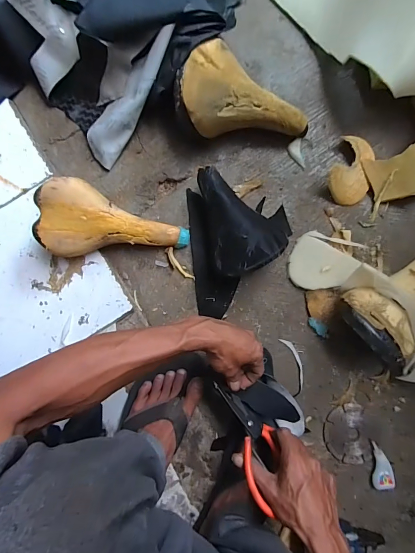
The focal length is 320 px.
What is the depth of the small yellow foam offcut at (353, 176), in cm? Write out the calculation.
Edge pixels: (357, 136), (344, 206)
Real span ≈ 12.5 cm
Apparent span = √((357 - 344)² + (206 - 136)²) = 71 px
Distance = focal length · real span / apparent span = 320 · 12.5 / 71 = 56.3 cm
